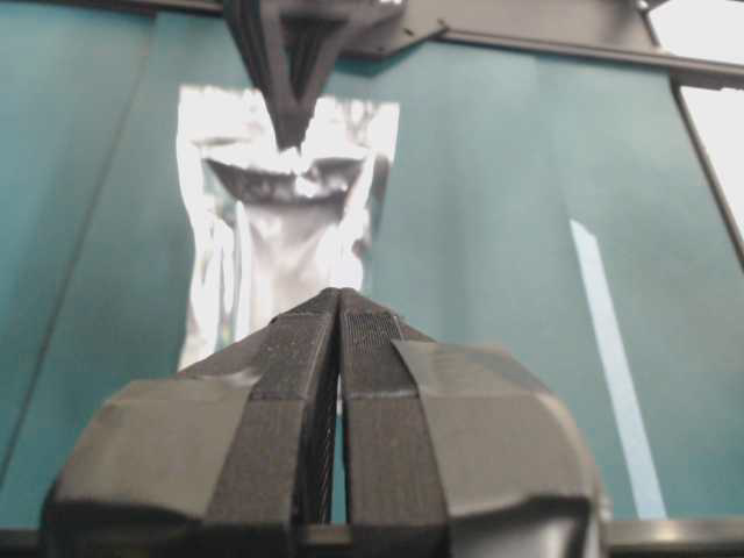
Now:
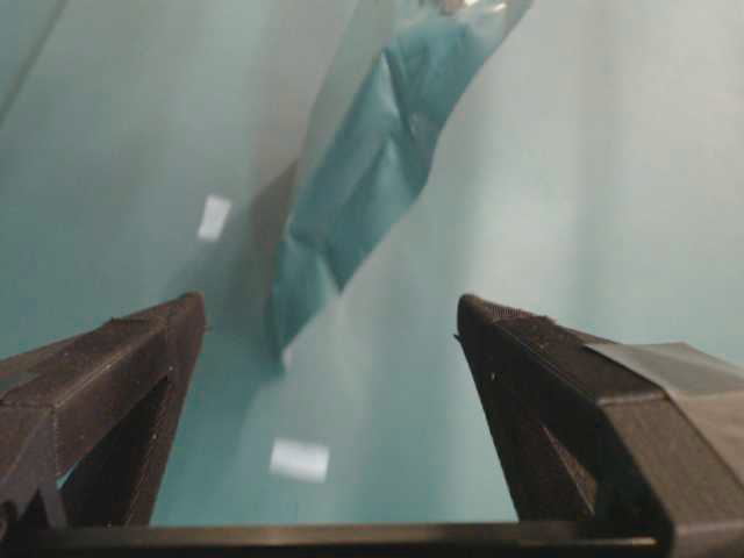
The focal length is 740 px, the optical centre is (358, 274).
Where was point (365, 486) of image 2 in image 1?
out of view
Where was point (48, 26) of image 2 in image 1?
[64, 328]
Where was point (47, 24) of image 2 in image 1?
[63, 327]
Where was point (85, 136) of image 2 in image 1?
[99, 404]
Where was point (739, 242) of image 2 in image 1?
[553, 385]
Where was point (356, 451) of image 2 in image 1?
out of view
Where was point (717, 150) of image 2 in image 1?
[538, 315]
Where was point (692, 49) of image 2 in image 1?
[520, 234]
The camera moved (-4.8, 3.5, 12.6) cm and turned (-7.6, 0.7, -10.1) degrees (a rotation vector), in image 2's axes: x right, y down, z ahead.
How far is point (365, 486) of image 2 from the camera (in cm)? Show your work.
Same point in image 1: out of view, so can't triangulate
Estimated depth ≈ 18.5 cm
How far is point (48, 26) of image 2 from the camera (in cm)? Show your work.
Same point in image 1: (64, 328)
Lens distortion: small
Without the rotation = (64, 328) rotated by (7.6, -0.7, 10.1) degrees = (56, 177)
Parallax in y = 177 − 26 = 151 px
Pixels from centre = 177 − 274 = -97 px
Depth = (focal length × move down − pixels from centre × move ahead) ÷ parallax = (740 × 3.5 − (-97) × 12.6) ÷ 151 = (2590 − (-1222.2)) ÷ 151 = 3812.2 ÷ 151 = 25.2 cm
